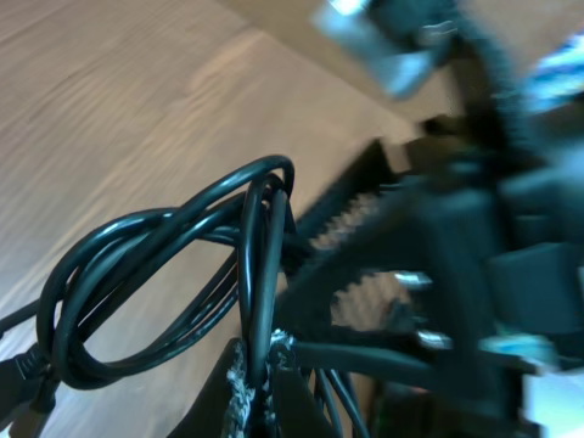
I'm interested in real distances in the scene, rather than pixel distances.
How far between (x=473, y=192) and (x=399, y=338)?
5.7 cm

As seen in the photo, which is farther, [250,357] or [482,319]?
[482,319]

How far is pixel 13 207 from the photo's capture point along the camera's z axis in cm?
36.5

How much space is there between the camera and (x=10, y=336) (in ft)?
1.026

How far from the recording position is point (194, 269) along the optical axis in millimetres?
420

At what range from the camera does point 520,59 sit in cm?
64.3

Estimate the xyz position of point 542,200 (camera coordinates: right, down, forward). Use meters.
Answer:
(0.065, -0.005, 0.106)

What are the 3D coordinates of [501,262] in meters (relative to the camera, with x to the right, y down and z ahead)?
(0.056, 0.012, 0.109)

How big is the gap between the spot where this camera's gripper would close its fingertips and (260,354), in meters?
0.009

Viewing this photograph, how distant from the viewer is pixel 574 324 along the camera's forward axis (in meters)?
0.111

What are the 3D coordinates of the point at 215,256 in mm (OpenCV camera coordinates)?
(-86, 42, 441)

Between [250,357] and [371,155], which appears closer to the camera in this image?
[250,357]

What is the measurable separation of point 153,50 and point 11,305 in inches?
16.01

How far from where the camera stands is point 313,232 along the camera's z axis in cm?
18.4

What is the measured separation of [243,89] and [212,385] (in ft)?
1.944

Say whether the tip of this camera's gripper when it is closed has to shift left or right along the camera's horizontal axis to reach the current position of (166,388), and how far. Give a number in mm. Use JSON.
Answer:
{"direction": "left", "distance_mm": 106}

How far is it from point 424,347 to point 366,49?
3.78 inches

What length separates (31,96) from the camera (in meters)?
0.435

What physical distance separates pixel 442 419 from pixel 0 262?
0.392 meters

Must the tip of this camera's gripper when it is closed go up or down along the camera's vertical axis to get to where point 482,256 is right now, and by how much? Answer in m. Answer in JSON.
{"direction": "up", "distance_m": 0.024}

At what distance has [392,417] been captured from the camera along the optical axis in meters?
0.366

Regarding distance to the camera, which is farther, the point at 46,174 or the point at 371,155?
the point at 46,174

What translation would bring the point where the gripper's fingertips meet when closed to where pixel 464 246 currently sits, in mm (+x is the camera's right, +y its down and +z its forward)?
(53, -27, 12)

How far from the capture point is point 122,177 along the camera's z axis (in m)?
0.437

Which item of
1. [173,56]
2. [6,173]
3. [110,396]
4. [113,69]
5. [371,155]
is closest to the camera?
[371,155]

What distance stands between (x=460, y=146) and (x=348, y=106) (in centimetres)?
60.9

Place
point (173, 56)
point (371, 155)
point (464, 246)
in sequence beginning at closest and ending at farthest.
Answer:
1. point (464, 246)
2. point (371, 155)
3. point (173, 56)
